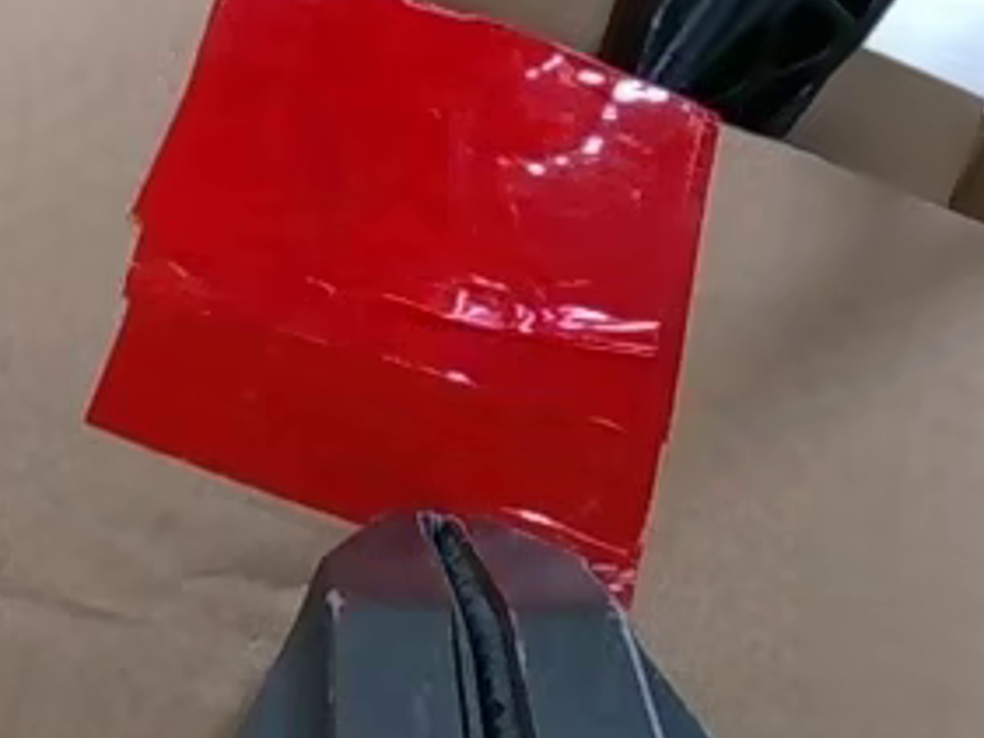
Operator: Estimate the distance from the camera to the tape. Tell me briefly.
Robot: Roughly 11.6 centimeters.
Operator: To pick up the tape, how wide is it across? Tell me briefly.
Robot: Close to 4.8 centimeters.
